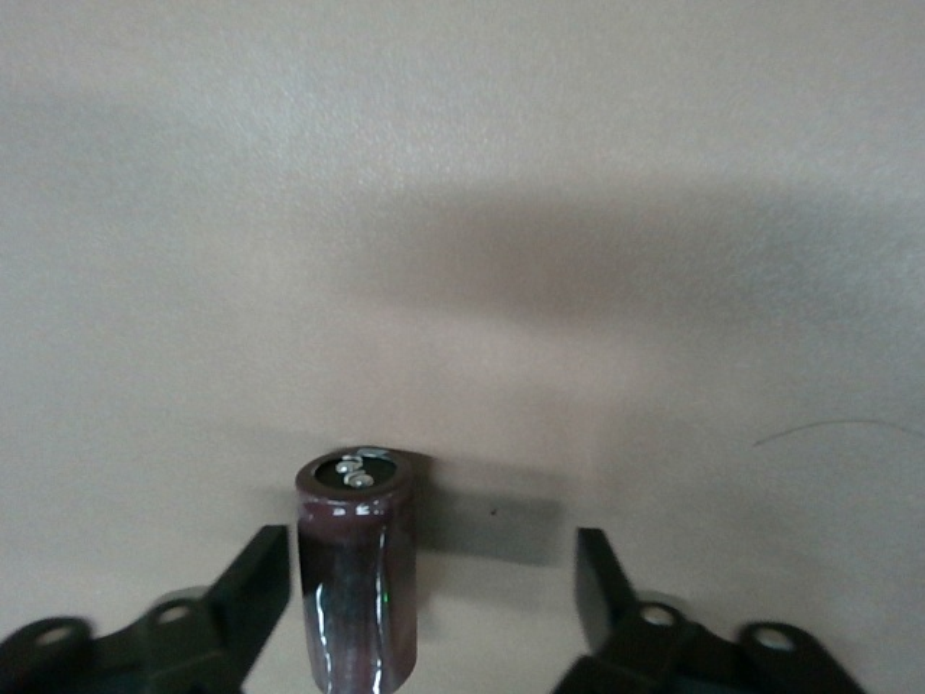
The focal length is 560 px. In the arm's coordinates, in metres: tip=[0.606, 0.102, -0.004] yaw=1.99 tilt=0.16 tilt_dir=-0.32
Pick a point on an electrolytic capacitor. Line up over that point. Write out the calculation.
Electrolytic capacitor: at (359, 580)
Spot straight below the gripper: (431, 565)
Error right in the picture ≈ -0.013 m
Error up in the picture ≈ 0.012 m (measured in the arm's xy plane; from this camera angle, the point appears below the landing spot)
Picture right, in the arm's axes = (cos(yaw), sin(yaw)) = (cos(1.99), sin(1.99)) = (-0.407, 0.913)
Picture up, in the arm's axes = (-sin(yaw), cos(yaw)) = (-0.913, -0.407)
Move = error right × picture right + error up × picture up = -0.013 × (-0.407, 0.913) + 0.012 × (-0.913, -0.407) = (-0.006, -0.017) m
New position = tip + move = (0.606, 0.102) + (-0.006, -0.017) = (0.600, 0.085) m
Distance to move = √((-0.006)² + (-0.017)²) = 0.018 m
Lined up before the move (within 0.02 m)? 0.018 < 0.02, so yes
